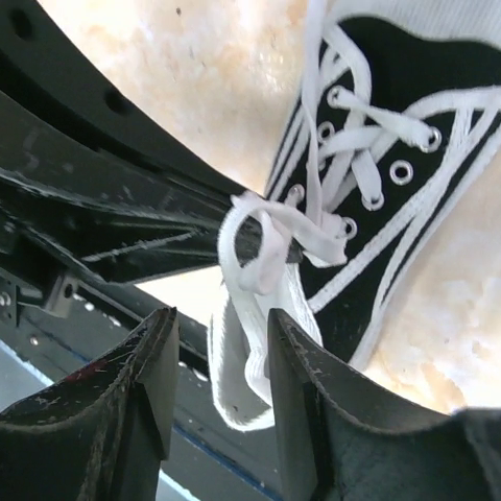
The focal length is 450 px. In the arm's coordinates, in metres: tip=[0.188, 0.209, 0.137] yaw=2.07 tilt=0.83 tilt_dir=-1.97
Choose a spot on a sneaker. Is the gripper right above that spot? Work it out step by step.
Sneaker: pixel (426, 68)
Going straight down, the gripper lands at: (285, 280)
Offset right in the picture ≈ 0.041 m
Offset up in the picture ≈ 0.083 m
Picture right, in the arm's axes = (cos(yaw), sin(yaw)) = (cos(2.07), sin(2.07)) = (-0.479, 0.878)
Picture up, in the arm's axes = (-sin(yaw), cos(yaw)) = (-0.878, -0.479)
Move = offset right × picture right + offset up × picture up = 0.041 × (-0.479, 0.878) + 0.083 × (-0.878, -0.479) = (-0.093, -0.004) m
Target = tip + move = (0.188, 0.209) + (-0.093, -0.004) = (0.095, 0.205) m
Length of the move = √((-0.093)² + (-0.004)²) = 0.093 m
Lined up (within 0.02 m)? 0.093 ≥ 0.02, so no
